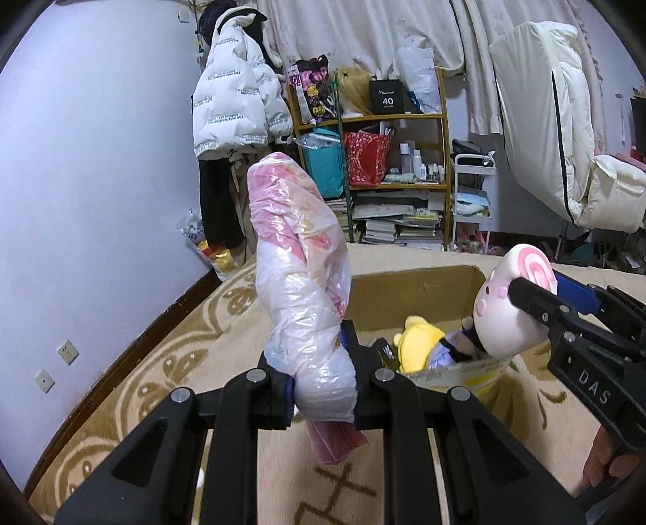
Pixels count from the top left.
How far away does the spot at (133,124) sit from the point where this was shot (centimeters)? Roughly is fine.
Maybe 78cm.
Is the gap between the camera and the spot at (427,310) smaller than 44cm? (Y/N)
Y
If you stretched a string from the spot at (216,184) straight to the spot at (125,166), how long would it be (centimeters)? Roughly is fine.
roughly 47cm
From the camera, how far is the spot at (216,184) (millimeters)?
Depth: 1026mm.
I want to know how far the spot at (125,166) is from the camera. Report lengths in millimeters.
Looks like 806mm.
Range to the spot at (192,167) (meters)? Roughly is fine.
Roughly 1.14m from the viewpoint.
